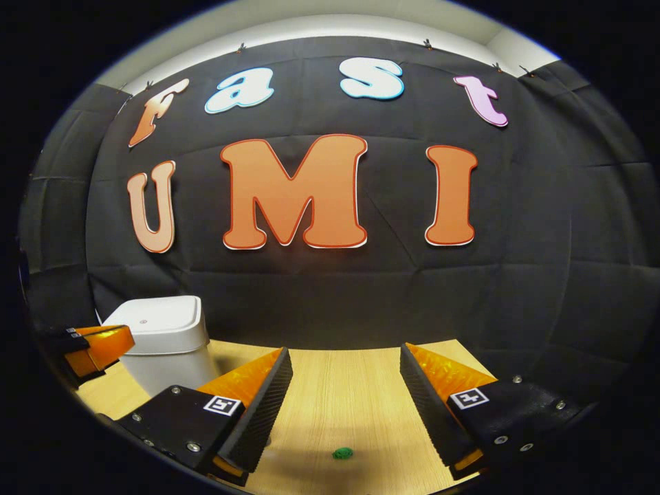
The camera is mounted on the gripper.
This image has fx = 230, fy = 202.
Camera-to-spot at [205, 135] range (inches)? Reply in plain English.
Somewhere near 20.3in.
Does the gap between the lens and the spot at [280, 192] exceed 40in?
No.
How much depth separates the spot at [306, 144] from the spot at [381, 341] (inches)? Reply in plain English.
Just about 3.2in.
